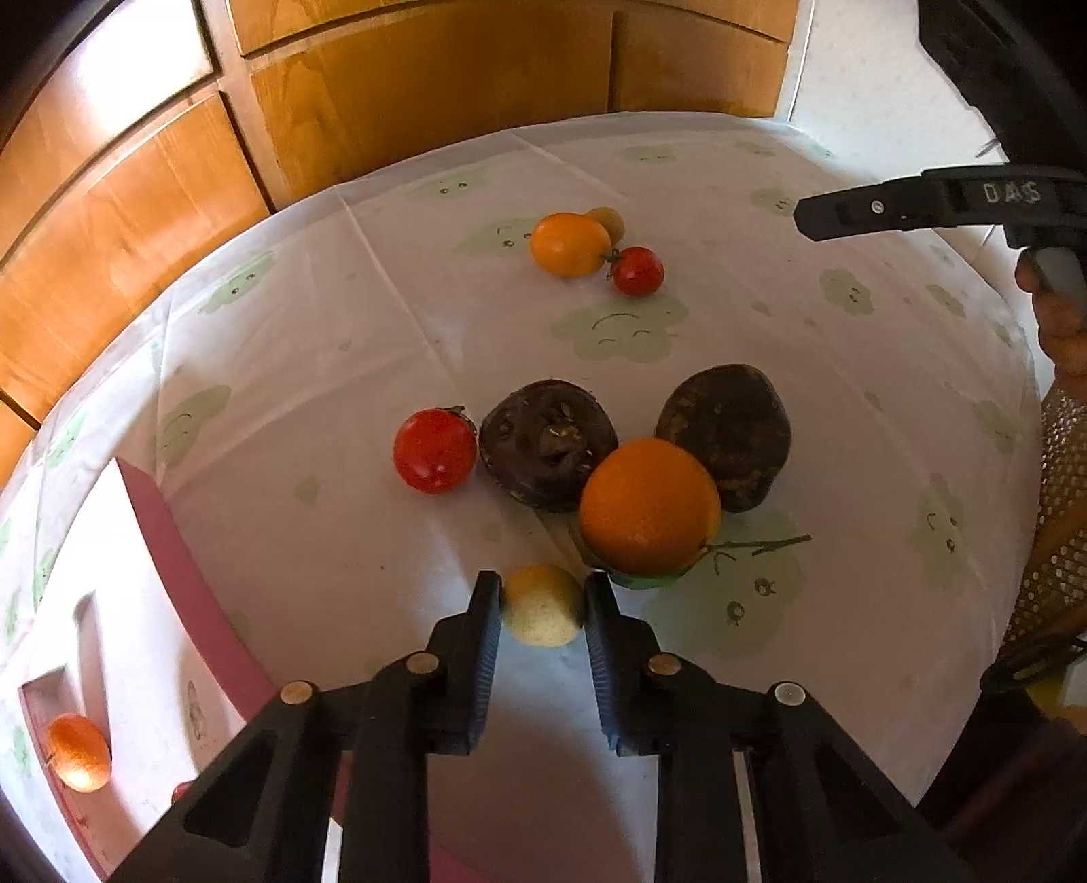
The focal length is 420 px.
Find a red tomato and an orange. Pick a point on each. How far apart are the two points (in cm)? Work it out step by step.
Red tomato: at (435, 439), depth ≈ 12.8 cm
Orange: at (651, 504), depth ≈ 10.1 cm
Offset across the image ≈ 6.3 cm
Depth offset = 12.8 - 10.1 = 2.7 cm
Straight-line distance = √(offset across the image² + depth offset²) = √(6.3² + 2.7²) = 6.9 cm
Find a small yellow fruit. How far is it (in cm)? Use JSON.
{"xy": [541, 596], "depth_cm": 10.5}
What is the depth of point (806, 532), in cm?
13.2
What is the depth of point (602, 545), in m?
0.102
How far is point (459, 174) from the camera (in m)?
0.254
